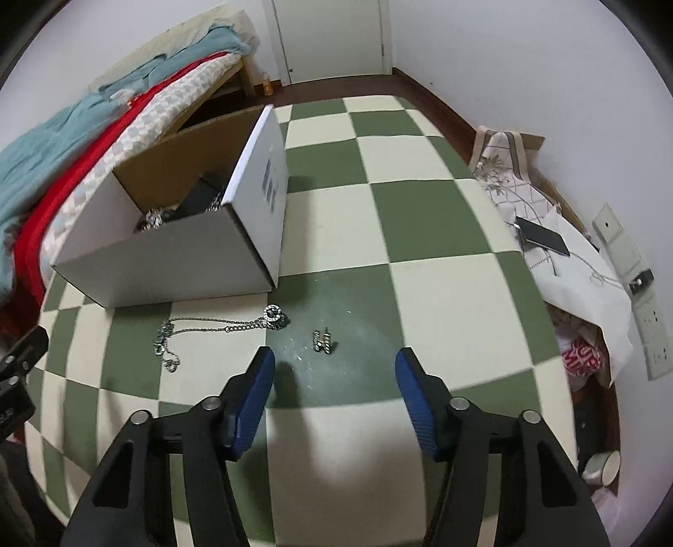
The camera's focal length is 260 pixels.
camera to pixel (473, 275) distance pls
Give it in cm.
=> approx. 14.5 centimetres
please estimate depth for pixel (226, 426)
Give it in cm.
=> approx. 6.4 centimetres
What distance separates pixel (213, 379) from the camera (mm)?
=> approx. 130 millimetres
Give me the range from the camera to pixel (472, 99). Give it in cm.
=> approx. 81.8 centimetres
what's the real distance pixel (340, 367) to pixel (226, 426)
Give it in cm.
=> approx. 7.3 centimetres
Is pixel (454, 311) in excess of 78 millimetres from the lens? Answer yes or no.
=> yes
